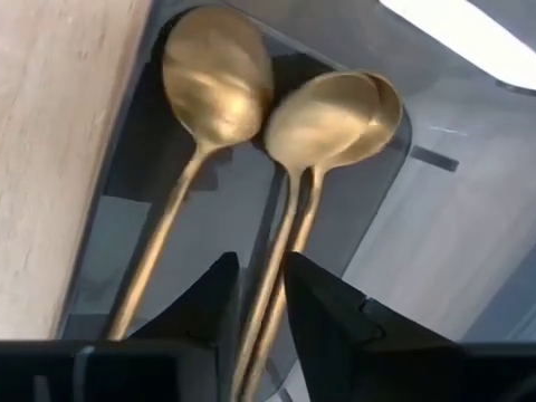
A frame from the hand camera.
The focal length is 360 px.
Query: In 3D, how far are the fingertips from the grey bin located at (352, 207)? Use inches.
Result: 3 inches.
